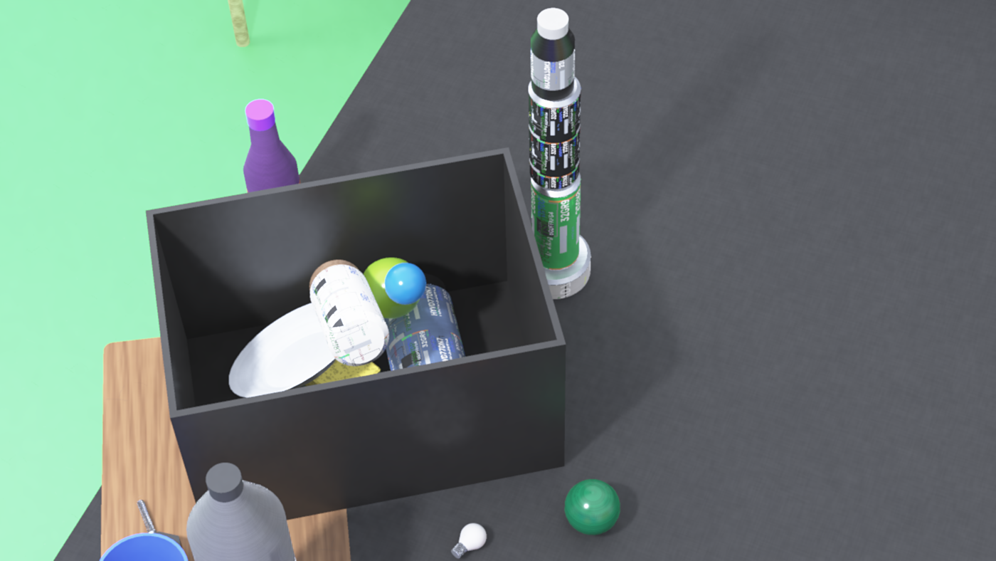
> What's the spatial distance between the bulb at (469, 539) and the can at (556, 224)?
Roughly 0.36 m
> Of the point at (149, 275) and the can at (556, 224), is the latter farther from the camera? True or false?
False
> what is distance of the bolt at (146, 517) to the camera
Roughly 1.85 m
